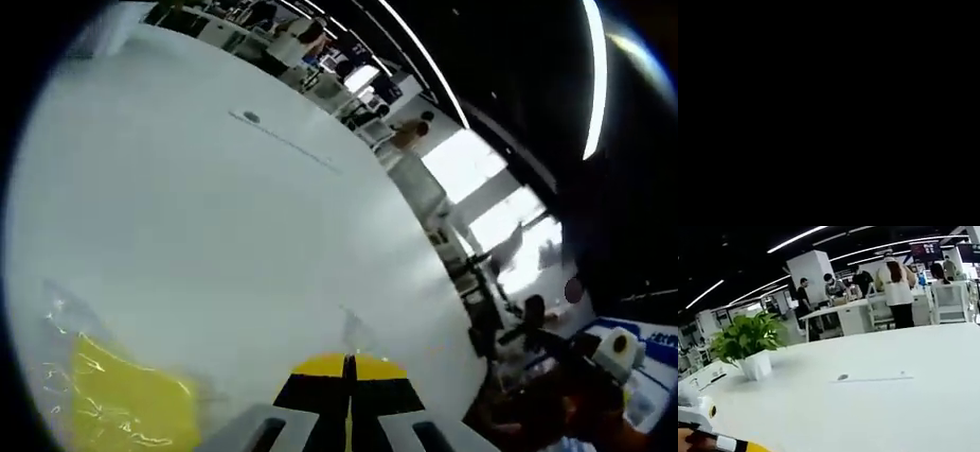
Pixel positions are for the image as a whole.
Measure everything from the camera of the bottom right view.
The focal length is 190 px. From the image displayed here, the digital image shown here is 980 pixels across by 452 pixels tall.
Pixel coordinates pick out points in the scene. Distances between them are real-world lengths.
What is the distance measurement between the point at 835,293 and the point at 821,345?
11.939ft

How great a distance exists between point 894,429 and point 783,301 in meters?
6.182

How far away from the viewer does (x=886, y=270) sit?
8.345 ft

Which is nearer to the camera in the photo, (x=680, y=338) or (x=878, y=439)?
(x=878, y=439)

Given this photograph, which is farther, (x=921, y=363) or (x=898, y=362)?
(x=898, y=362)

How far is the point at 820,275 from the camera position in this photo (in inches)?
230.71

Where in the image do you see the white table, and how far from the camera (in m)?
(928,409), 0.391 m

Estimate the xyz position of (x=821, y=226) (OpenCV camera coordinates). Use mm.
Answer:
(-17, -2440, 3689)

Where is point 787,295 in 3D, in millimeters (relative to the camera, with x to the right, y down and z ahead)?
(-1287, -1469, 6221)

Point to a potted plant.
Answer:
[749, 348]

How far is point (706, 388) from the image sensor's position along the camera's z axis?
96.6cm

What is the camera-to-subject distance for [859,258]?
680.4 cm

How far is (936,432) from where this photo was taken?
0.314 metres

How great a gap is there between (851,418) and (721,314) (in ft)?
19.169

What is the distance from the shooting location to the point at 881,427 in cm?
37.9

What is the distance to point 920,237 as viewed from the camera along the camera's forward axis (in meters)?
5.715

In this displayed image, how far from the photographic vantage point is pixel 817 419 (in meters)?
0.465

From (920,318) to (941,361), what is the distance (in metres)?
2.571

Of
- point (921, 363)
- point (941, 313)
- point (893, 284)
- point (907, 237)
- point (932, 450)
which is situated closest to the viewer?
point (932, 450)
